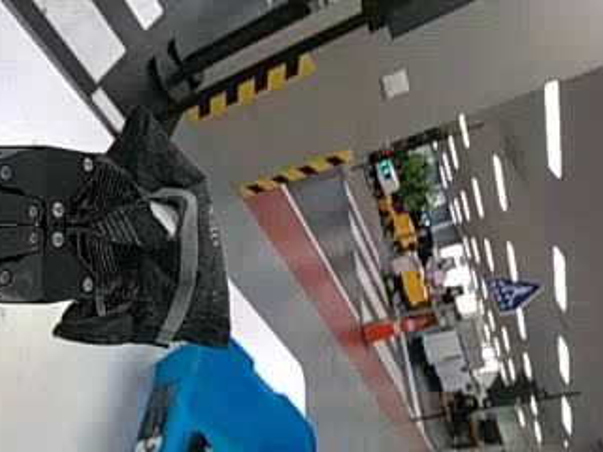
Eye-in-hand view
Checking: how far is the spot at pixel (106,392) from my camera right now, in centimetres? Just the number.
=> 37.1
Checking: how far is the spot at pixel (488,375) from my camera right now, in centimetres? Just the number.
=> 765.1
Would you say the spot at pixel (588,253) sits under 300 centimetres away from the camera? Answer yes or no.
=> No
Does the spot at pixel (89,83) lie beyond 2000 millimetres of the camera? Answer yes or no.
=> No
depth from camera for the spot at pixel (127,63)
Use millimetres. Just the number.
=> 1966
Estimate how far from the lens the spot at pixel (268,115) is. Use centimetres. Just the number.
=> 240.4
